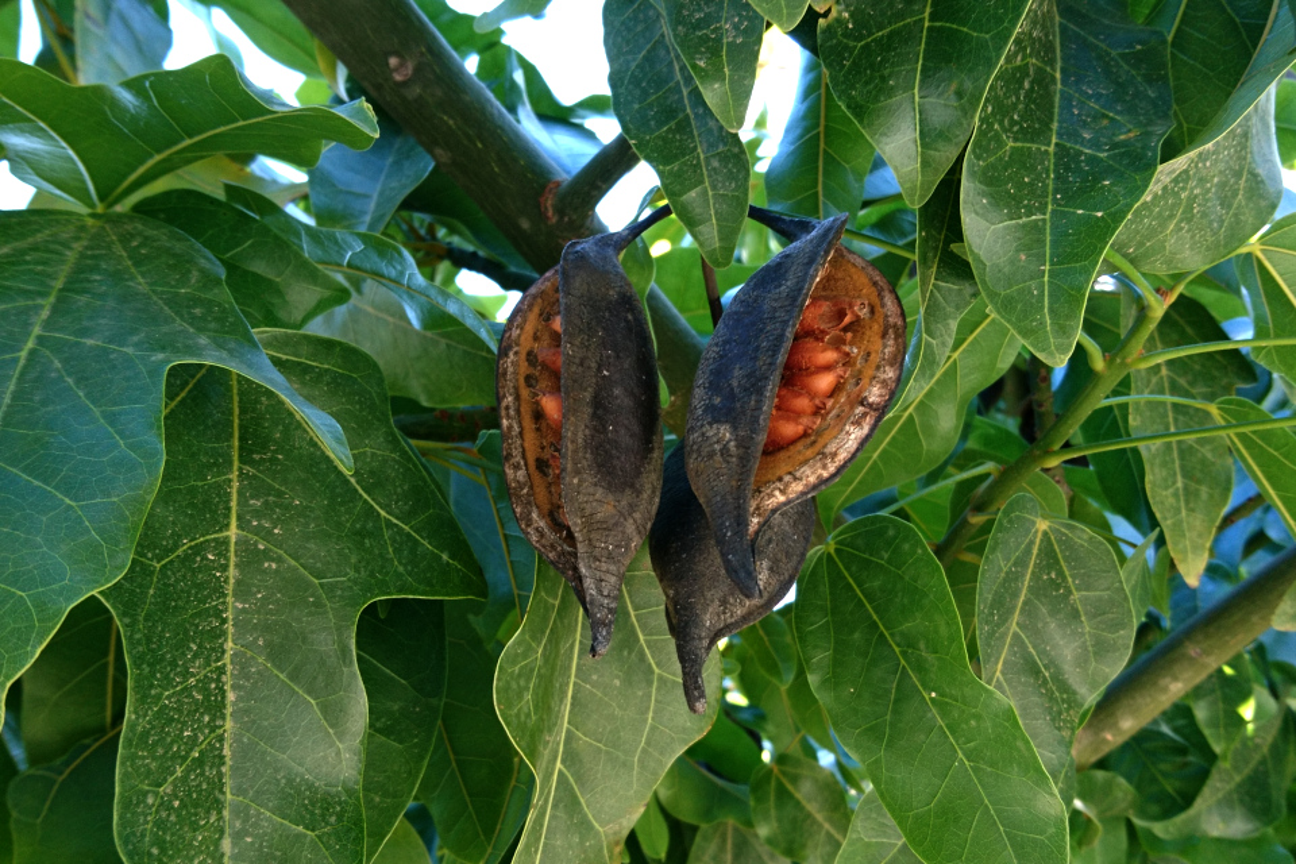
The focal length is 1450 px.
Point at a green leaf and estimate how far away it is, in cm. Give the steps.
Position in the image: (1049, 623)
Opposite edges: (1030, 496), (1060, 782)
Size in pixels = √((1060 - 1030)² + (782 - 496)²) = 288 px
Real size ≈ 9.0 cm
Depth = focal length × real size / size in pixels = 1450 × 9.0 / 288 = 45.3 cm
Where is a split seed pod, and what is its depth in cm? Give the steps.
Position in the image: (581, 419)
Opposite edges: (581, 240), (593, 654)
Size in pixels = √((593 - 581)² + (654 - 240)²) = 414 px
Real size ≈ 10.2 cm
Depth = focal length × real size / size in pixels = 1450 × 10.2 / 414 = 35.7 cm
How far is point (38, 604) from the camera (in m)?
0.321
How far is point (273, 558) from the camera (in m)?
0.379
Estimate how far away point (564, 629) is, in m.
0.405
